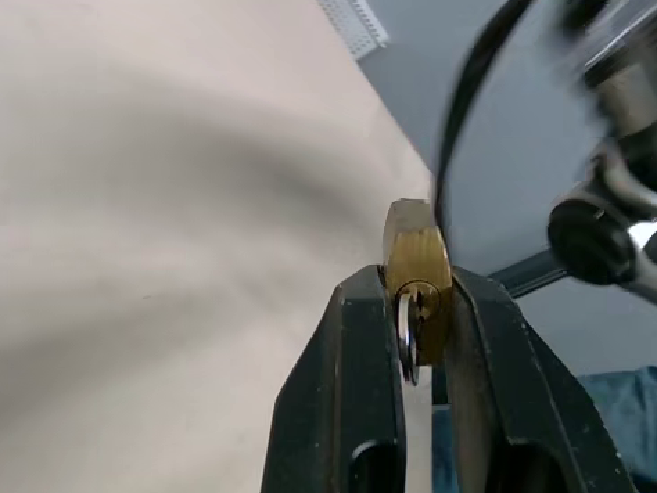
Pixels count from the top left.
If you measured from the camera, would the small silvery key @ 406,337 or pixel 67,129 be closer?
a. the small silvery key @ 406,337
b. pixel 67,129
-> a
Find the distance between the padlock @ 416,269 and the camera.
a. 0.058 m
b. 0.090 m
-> b
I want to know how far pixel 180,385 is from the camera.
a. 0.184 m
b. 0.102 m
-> a
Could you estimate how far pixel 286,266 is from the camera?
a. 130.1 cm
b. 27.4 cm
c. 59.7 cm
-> b
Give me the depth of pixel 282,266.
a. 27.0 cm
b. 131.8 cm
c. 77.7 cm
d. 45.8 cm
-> a
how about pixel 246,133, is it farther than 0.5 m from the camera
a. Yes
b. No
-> b
